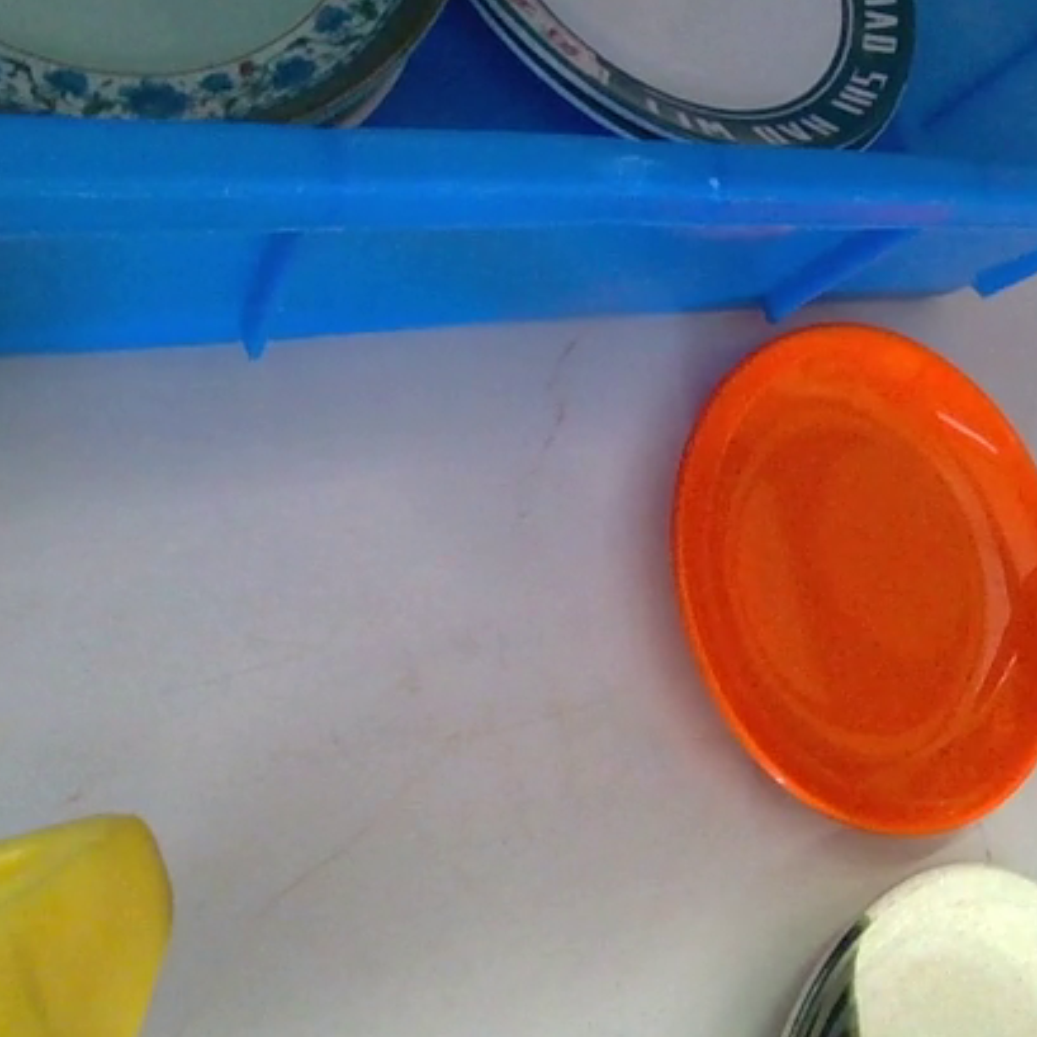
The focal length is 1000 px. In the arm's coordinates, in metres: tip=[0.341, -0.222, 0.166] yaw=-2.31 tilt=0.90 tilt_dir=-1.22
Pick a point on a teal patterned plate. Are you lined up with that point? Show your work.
Teal patterned plate: at (95, 1)
Spot straight below the gripper: (317, 841)
Error right in the picture ~ -0.069 m
Error up in the picture ~ 0.171 m
Picture right, in the arm's axes = (cos(yaw), sin(yaw)) = (cos(-2.31), sin(-2.31)) = (-0.674, -0.739)
Picture up, in the arm's axes = (-sin(yaw), cos(yaw)) = (0.739, -0.674)
Move = error right * picture right + error up * picture up = -0.069 * (-0.674, -0.739) + 0.171 * (0.739, -0.674) = (0.173, -0.064) m
New position = tip + move = (0.341, -0.222) + (0.173, -0.064) = (0.514, -0.286) m
Length of the move = sqrt(0.173**2 + (-0.064)**2) = 0.184 m
Lined up (within 0.02 m)? 0.184 >= 0.02, so no
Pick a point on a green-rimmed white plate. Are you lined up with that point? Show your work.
Green-rimmed white plate: at (736, 19)
Spot straight below the gripper: (317, 841)
Error right in the picture ~ 0.099 m
Error up in the picture ~ 0.243 m
Picture right, in the arm's axes = (cos(yaw), sin(yaw)) = (cos(-2.31), sin(-2.31)) = (-0.674, -0.739)
Picture up, in the arm's axes = (-sin(yaw), cos(yaw)) = (0.739, -0.674)
Move = error right * picture right + error up * picture up = 0.099 * (-0.674, -0.739) + 0.243 * (0.739, -0.674) = (0.113, -0.237) m
New position = tip + move = (0.341, -0.222) + (0.113, -0.237) = (0.454, -0.459) m
Length of the move = sqrt(0.113**2 + (-0.237)**2) = 0.263 m
Lined up (within 0.02 m)? 0.263 >= 0.02, so no
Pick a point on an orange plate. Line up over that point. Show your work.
Orange plate: at (873, 551)
Spot straight below the gripper: (317, 841)
Error right in the picture ~ 0.158 m
Error up in the picture ~ 0.083 m
Picture right, in the arm's axes = (cos(yaw), sin(yaw)) = (cos(-2.31), sin(-2.31)) = (-0.674, -0.739)
Picture up, in the arm's axes = (-sin(yaw), cos(yaw)) = (0.739, -0.674)
Move = error right * picture right + error up * picture up = 0.158 * (-0.674, -0.739) + 0.083 * (0.739, -0.674) = (-0.045, -0.173) m
New position = tip + move = (0.341, -0.222) + (-0.045, -0.173) = (0.296, -0.395) m
Length of the move = sqrt((-0.045)**2 + (-0.173)**2) = 0.179 m
Lined up to begin with (within 0.02 m)? 0.179 >= 0.02, so no
